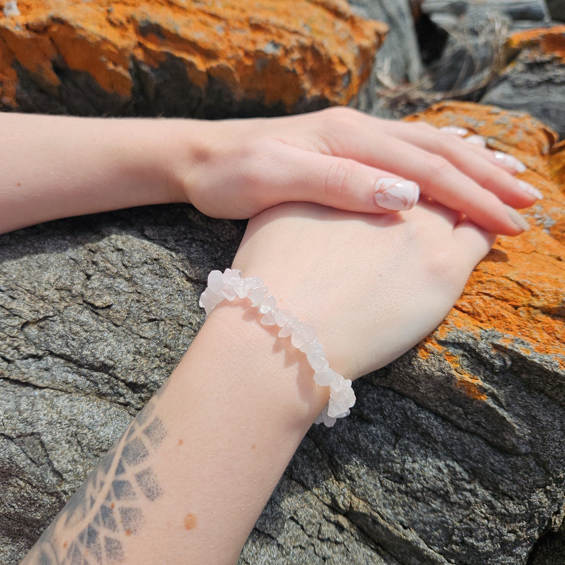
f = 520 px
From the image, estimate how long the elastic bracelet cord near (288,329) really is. I'd say 0.067 metres.
